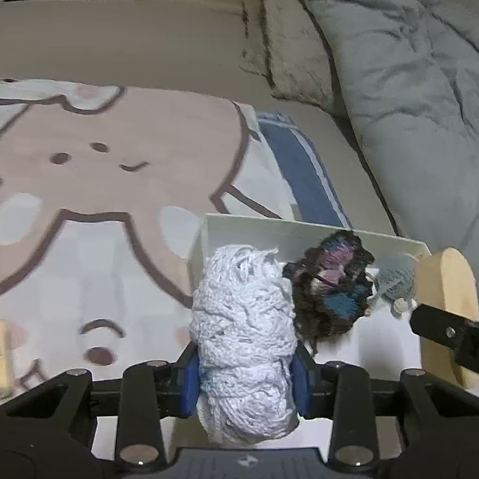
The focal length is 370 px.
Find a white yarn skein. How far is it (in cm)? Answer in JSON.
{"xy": [243, 302], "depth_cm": 14.1}
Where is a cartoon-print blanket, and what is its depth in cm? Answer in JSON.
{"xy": [48, 208], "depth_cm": 30.8}
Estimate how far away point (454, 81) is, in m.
0.533
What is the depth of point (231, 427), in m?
0.124
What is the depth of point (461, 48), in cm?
56.6
